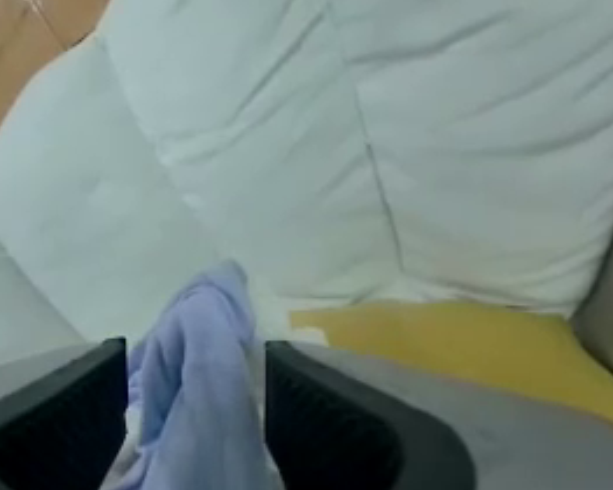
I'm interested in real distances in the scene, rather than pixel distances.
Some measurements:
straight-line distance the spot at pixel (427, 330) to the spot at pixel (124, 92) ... 31 cm
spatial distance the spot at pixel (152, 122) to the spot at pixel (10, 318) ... 23 cm
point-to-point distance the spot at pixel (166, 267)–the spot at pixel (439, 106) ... 24 cm
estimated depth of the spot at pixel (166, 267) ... 29 cm
